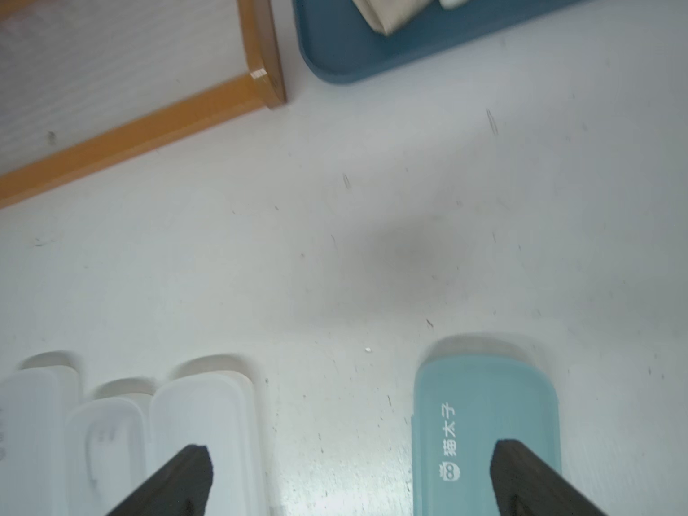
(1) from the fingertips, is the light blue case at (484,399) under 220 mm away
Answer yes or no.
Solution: yes
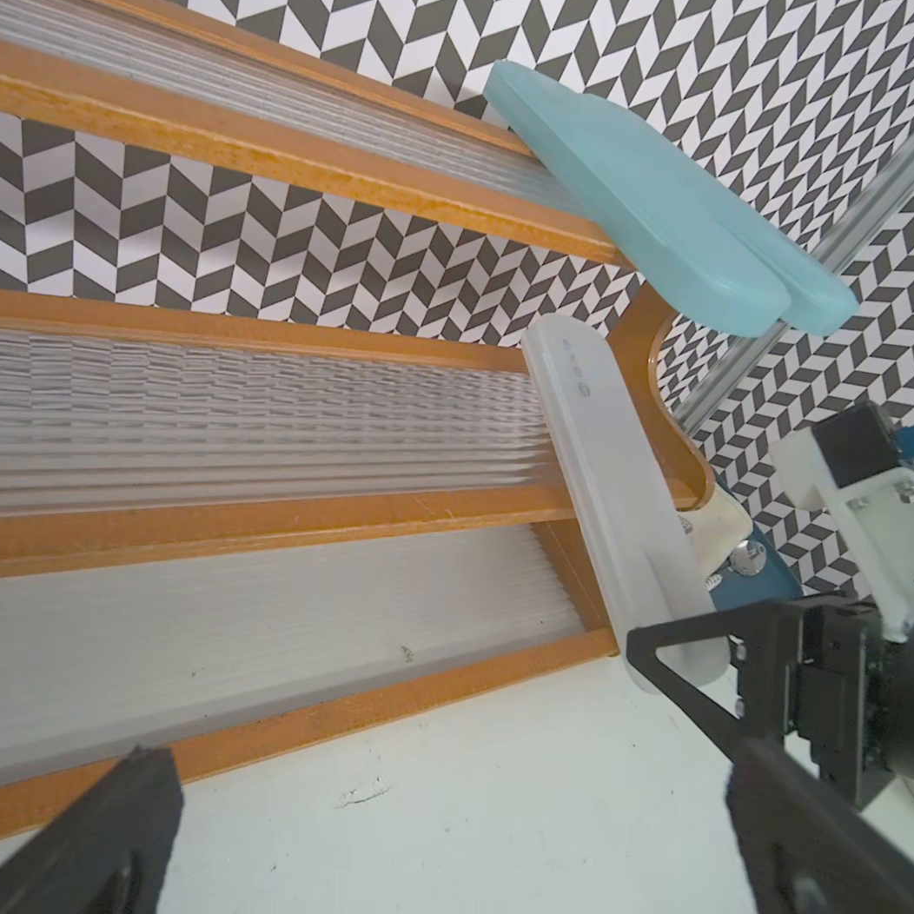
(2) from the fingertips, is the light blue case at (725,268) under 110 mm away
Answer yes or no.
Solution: no
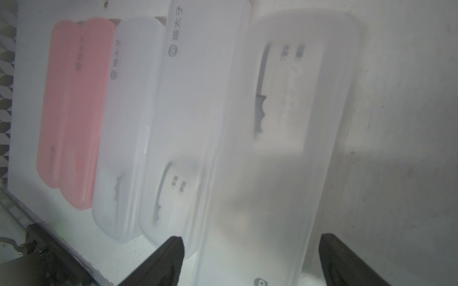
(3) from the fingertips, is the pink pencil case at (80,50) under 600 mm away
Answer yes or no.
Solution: yes
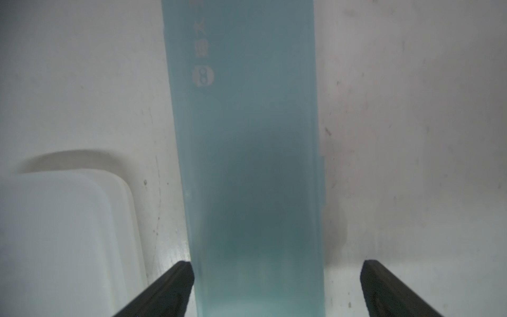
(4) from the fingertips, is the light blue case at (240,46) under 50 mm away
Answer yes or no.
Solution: no
